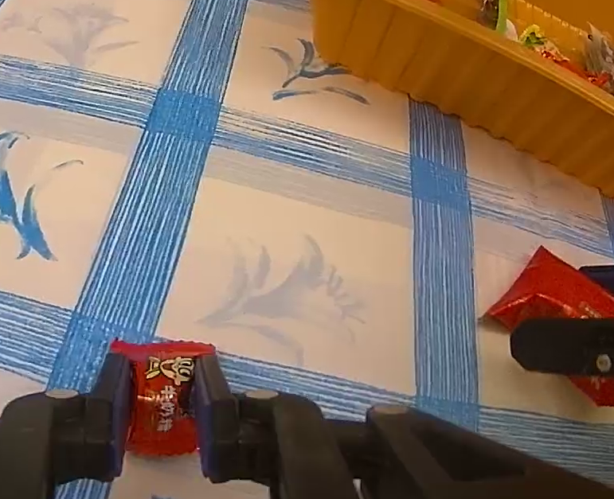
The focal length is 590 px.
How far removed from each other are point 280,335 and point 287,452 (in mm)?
114

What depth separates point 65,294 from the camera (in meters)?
0.18

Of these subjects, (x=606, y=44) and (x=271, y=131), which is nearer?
(x=271, y=131)

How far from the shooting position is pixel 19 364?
0.16 meters

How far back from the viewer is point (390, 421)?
0.10 m

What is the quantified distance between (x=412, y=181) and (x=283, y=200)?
0.207 feet

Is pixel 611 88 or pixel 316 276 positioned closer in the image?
pixel 316 276

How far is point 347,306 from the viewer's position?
0.696 ft

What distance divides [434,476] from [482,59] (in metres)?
0.21

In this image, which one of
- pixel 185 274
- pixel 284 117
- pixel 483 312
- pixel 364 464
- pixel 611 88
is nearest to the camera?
pixel 364 464

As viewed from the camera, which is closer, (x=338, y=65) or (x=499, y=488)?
(x=499, y=488)

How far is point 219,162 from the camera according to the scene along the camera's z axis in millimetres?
231

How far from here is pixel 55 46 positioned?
0.24 m

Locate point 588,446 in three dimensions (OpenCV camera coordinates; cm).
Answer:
(11.6, 7.7, 20.9)

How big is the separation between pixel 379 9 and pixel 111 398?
0.639ft

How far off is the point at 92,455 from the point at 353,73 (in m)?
0.24

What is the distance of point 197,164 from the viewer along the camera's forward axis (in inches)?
8.96

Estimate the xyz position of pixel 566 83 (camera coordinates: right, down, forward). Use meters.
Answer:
(0.110, -0.065, 0.222)

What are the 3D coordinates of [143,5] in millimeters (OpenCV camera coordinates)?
(-78, -123, 273)

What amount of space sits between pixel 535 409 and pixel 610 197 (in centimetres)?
14.5

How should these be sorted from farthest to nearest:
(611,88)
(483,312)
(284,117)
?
(611,88) > (284,117) > (483,312)

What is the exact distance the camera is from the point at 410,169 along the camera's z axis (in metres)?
0.26

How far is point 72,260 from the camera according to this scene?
18.9 cm
